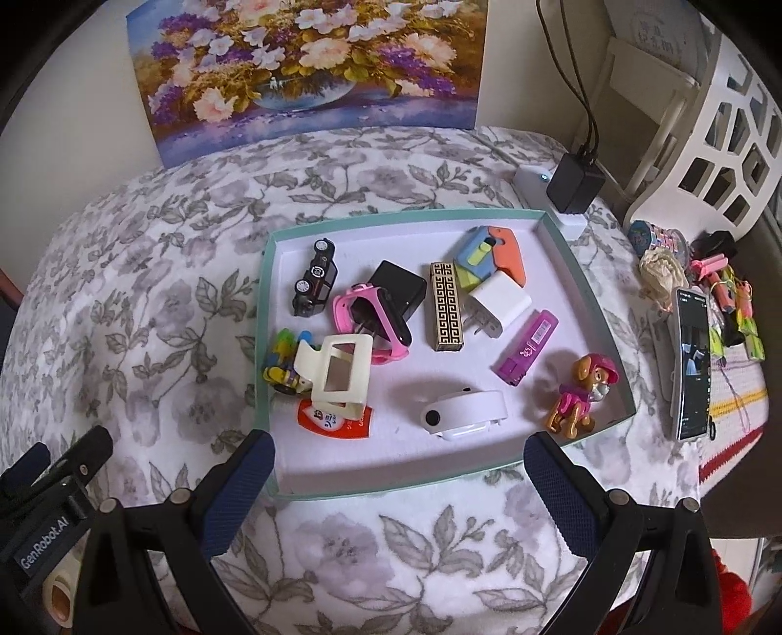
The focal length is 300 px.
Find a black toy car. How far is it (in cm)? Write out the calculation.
Pixel: (313, 287)
Edge pixels: (304, 274), (333, 285)
Size in the image = √((333 − 304)² + (285 − 274)²) = 31 px
Physical size ≈ 2.6 cm
Depth = focal length × physical size / size in the image = 300 × 2.6 / 31 = 25.2 cm
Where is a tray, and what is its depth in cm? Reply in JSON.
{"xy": [400, 455], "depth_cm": 20.8}
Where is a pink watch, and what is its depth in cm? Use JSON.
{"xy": [395, 327], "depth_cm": 20.4}
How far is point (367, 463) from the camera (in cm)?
20.5
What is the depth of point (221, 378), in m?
0.230
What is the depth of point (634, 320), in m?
0.264
